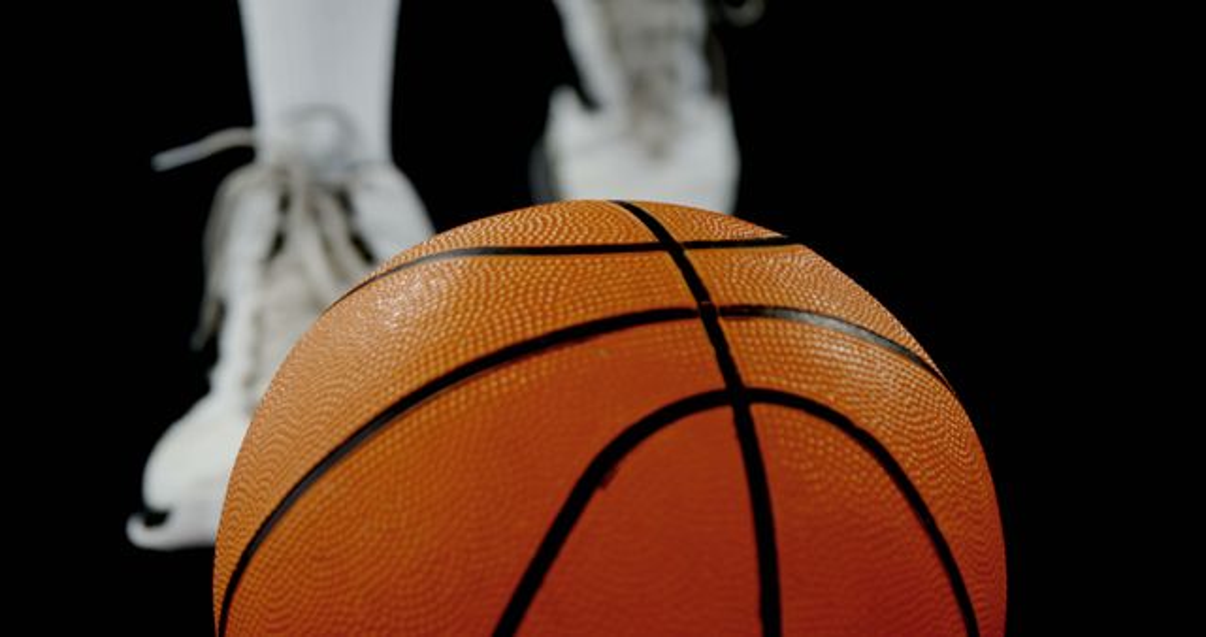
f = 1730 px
1. The white sneaker at 266,308 is how far from the camera, in cm? Roughly is fine. Digits only.
80
2. How much jaw opening does the white sneaker at 266,308 require, in cm? Roughly is fine. Digits only.
10
